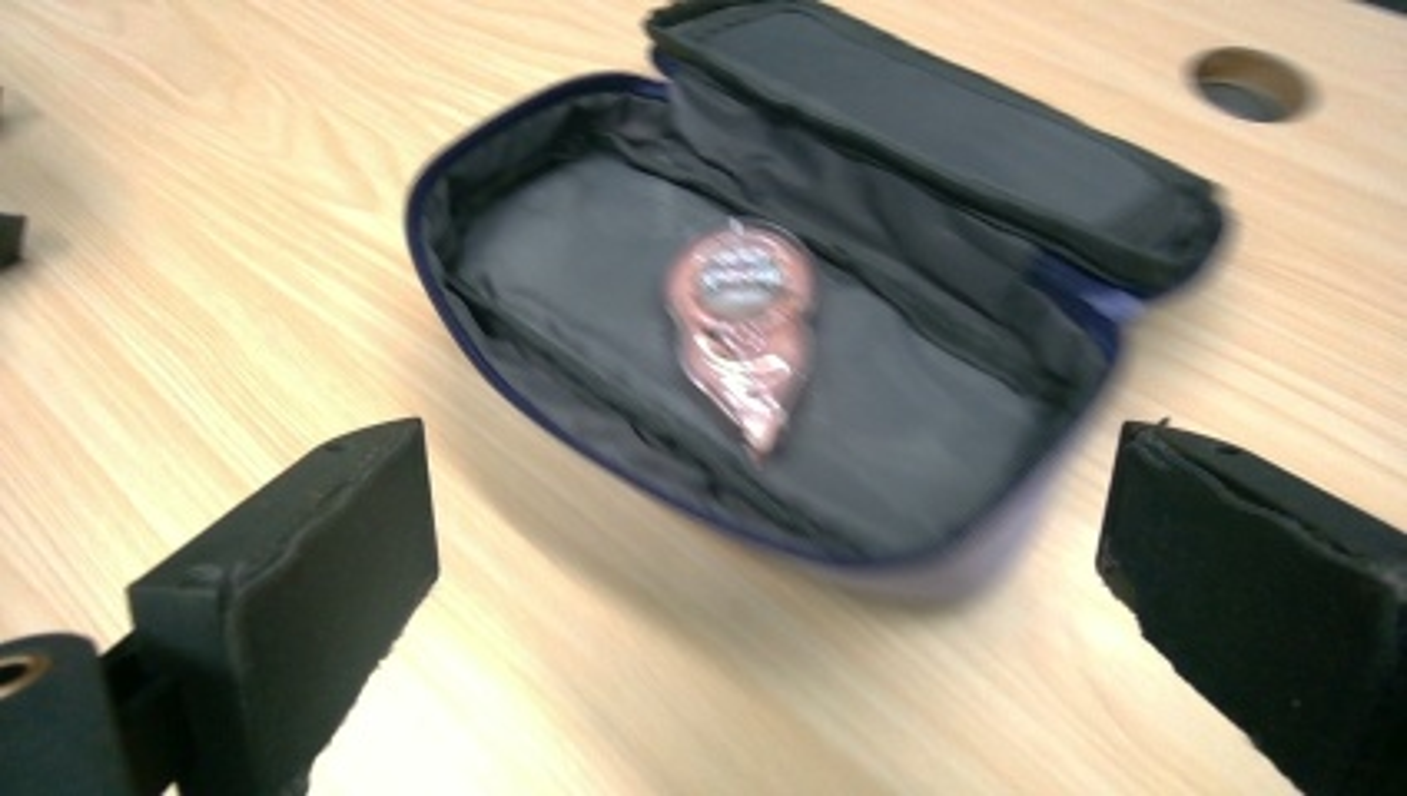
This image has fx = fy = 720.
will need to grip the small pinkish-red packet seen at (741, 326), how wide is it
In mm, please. around 41 mm
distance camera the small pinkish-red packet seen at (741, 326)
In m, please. around 0.230 m
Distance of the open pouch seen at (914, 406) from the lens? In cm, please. around 22.8 cm
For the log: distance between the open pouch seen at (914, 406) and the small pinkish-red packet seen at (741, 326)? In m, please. around 0.060 m
